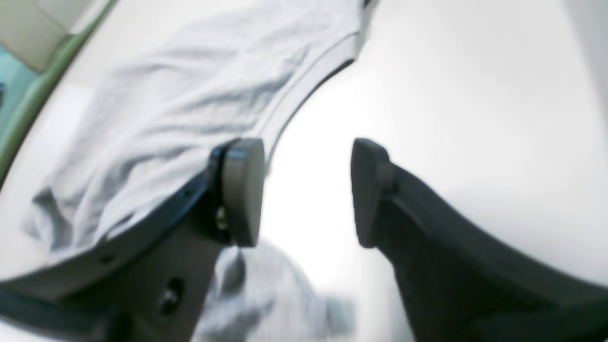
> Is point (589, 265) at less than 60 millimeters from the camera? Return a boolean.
False
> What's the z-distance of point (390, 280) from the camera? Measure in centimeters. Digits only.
17.2
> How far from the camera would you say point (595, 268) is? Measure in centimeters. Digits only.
14.4
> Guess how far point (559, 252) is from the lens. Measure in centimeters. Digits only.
15.1
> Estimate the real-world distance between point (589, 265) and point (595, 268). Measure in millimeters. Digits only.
3
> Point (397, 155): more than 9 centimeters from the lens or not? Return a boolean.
True
